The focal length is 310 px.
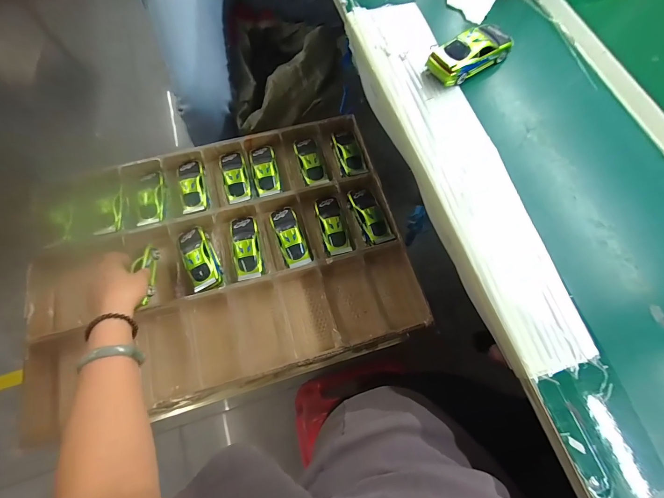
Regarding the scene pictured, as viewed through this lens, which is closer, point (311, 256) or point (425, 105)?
point (425, 105)

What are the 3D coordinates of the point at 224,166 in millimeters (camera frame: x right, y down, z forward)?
(-219, -168, 629)

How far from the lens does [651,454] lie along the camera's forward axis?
1.656ft

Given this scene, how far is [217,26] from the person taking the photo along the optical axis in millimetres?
798

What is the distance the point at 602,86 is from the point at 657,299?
312mm

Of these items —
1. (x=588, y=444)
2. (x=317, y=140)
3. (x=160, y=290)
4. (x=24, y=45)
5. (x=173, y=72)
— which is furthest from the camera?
(x=24, y=45)

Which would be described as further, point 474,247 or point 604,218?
point 604,218

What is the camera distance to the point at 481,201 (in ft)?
1.180

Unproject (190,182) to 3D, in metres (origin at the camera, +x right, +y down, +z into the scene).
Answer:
(-0.275, -0.129, 0.602)

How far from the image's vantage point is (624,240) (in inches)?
18.33

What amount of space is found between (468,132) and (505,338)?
253mm

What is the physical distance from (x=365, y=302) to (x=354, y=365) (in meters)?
0.418

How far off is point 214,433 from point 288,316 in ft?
2.443

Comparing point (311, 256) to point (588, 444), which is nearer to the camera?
point (588, 444)

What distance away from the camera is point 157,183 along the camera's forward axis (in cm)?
61.4

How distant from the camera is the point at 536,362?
0.997 ft

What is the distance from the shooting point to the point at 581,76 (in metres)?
0.452

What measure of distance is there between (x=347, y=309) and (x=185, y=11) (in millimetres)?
789

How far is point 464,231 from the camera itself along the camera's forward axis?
353 mm

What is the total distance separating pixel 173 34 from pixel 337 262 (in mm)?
656

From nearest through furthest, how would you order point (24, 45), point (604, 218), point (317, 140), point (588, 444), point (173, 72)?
point (588, 444)
point (604, 218)
point (317, 140)
point (173, 72)
point (24, 45)

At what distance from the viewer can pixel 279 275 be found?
1.769 feet

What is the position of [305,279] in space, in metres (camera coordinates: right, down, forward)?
(-0.050, 0.057, 0.574)
